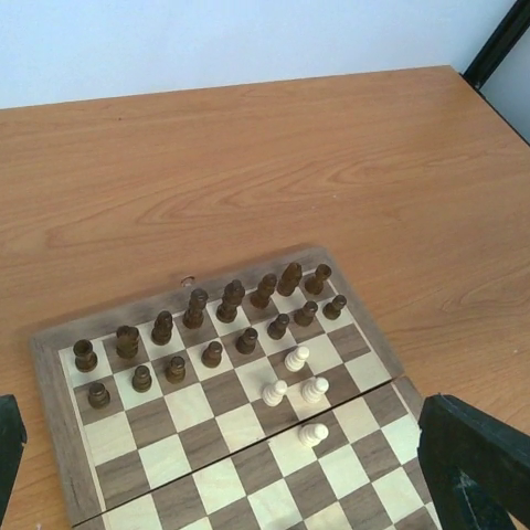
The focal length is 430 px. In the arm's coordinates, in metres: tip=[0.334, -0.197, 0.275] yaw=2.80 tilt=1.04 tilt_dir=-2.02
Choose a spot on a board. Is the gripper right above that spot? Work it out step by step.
Board: pixel (126, 452)
Going straight down, the gripper lands at: (158, 511)
Offset right in the picture ≈ -0.025 m
Offset up in the picture ≈ 0.037 m
Picture right, in the arm's axes = (cos(yaw), sin(yaw)) = (cos(2.80), sin(2.80)) = (-0.942, 0.335)
Picture up, in the arm's axes = (-sin(yaw), cos(yaw)) = (-0.335, -0.942)
Move = offset right * picture right + offset up * picture up = -0.025 * (-0.942, 0.335) + 0.037 * (-0.335, -0.942) = (0.011, -0.043) m
Target = tip + move = (0.334, -0.197) + (0.011, -0.043) = (0.345, -0.240) m
Length of the move = sqrt(0.011^2 + (-0.043)^2) = 0.044 m
Lined up (within 0.02 m)? 0.044 >= 0.02, so no
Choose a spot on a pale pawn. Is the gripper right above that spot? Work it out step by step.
Pale pawn: pixel (295, 359)
Going straight down, the gripper lands at: (158, 511)
Offset right in the picture ≈ 0.101 m
Offset up in the picture ≈ 0.109 m
Picture right, in the arm's axes = (cos(yaw), sin(yaw)) = (cos(2.80), sin(2.80)) = (-0.942, 0.335)
Picture up, in the arm's axes = (-sin(yaw), cos(yaw)) = (-0.335, -0.942)
Move = offset right * picture right + offset up * picture up = 0.101 * (-0.942, 0.335) + 0.109 * (-0.335, -0.942) = (-0.132, -0.069) m
Target = tip + move = (0.334, -0.197) + (-0.132, -0.069) = (0.202, -0.266) m
Length of the move = sqrt((-0.132)^2 + (-0.069)^2) = 0.149 m
Lined up (within 0.02 m)? 0.149 >= 0.02, so no
